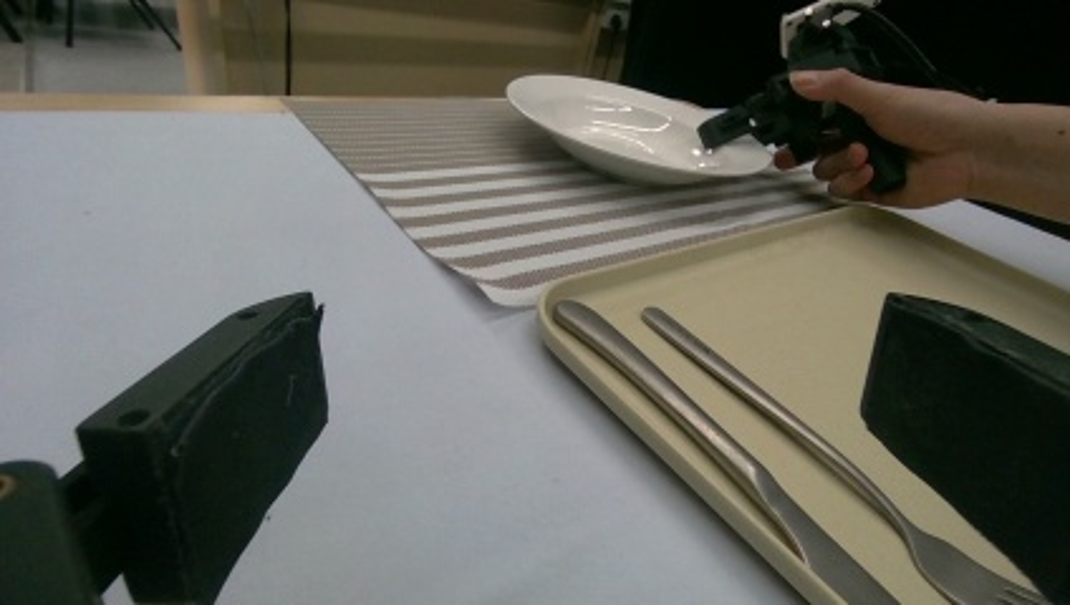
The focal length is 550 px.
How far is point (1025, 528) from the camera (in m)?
0.068
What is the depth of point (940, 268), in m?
0.395
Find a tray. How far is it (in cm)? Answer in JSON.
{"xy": [778, 288], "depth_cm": 31.6}
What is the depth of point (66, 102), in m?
0.375
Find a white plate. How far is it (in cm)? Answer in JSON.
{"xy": [627, 129], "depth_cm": 50.1}
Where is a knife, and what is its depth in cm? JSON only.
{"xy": [834, 565], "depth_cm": 16.0}
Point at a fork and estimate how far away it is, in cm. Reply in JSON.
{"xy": [965, 581], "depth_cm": 16.7}
